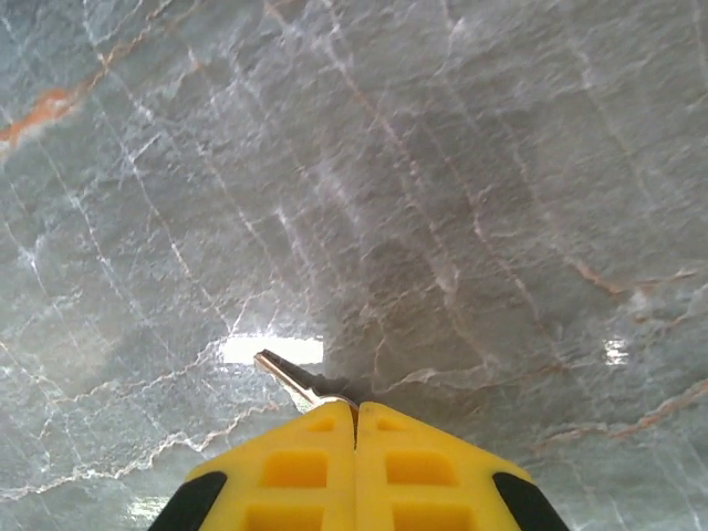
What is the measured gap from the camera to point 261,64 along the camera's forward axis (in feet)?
0.27

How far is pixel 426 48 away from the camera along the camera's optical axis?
0.08m

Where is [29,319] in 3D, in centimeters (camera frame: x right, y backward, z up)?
(-8.5, -11.1, -1.5)

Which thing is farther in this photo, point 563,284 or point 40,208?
point 40,208

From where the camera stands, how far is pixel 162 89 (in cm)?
8.9

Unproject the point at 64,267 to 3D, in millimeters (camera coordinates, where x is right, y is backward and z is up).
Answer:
(-72, -105, -1)

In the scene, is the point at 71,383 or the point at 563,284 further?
the point at 71,383

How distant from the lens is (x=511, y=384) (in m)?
0.09

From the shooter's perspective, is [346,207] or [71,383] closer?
[346,207]

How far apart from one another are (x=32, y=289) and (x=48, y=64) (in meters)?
0.05

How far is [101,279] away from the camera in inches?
4.07

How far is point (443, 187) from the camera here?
8.2 centimetres

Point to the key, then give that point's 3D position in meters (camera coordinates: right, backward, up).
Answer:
[294,378], at (-0.015, -0.099, -0.027)

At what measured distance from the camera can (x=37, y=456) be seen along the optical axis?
0.12 m

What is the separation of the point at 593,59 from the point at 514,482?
0.07m

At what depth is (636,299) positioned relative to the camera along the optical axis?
80 millimetres

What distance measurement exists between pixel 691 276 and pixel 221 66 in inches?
3.81

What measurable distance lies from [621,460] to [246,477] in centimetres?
7.5
